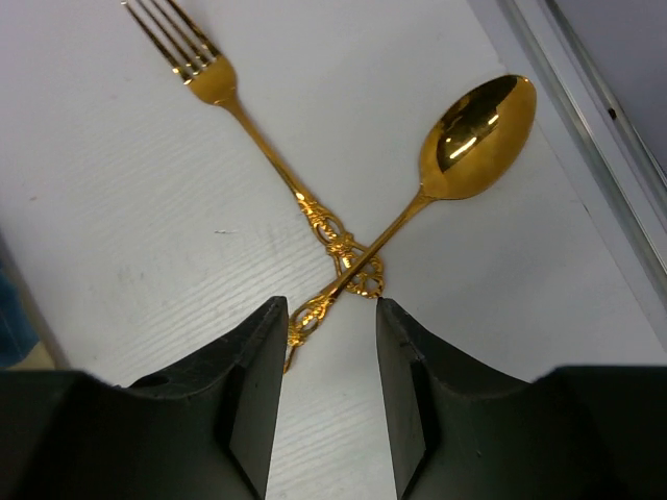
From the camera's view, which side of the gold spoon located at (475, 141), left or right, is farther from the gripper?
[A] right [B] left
[A]
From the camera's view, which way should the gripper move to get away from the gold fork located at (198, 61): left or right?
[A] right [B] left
[A]
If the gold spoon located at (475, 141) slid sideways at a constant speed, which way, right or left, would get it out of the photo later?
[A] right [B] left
[B]
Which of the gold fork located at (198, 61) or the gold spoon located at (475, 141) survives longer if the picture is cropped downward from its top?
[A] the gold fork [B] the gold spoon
[B]
